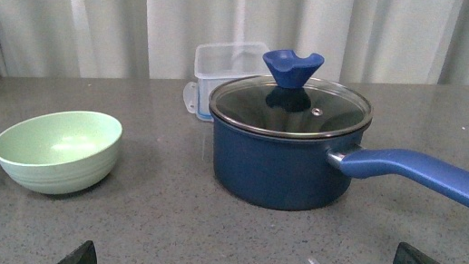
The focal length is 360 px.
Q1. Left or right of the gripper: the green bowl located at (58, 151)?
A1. The green bowl located at (58, 151)? left.

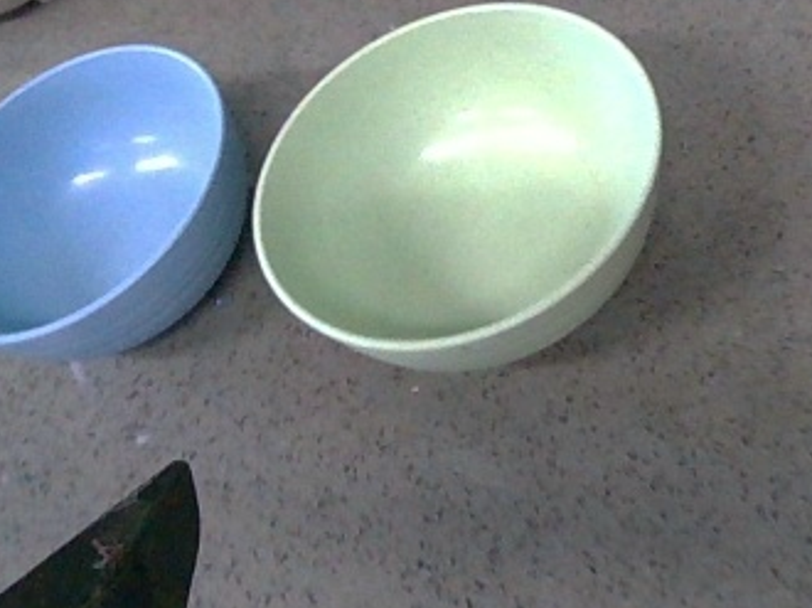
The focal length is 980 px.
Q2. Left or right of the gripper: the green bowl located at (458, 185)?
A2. The green bowl located at (458, 185)? left.

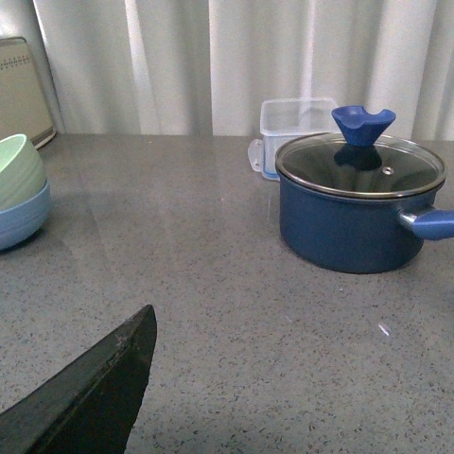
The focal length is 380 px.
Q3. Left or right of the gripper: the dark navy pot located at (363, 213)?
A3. The dark navy pot located at (363, 213)? right.

